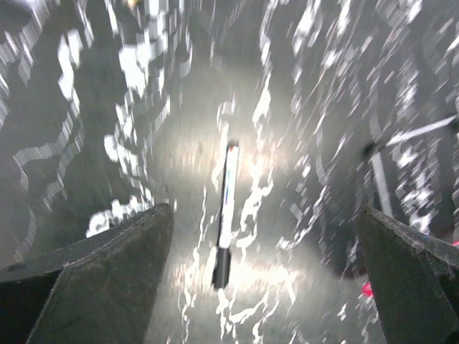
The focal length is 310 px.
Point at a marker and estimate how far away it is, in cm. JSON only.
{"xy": [222, 258], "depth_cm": 30.1}
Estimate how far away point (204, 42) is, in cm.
30.2
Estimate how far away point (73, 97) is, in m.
0.26
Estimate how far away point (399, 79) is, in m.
0.38
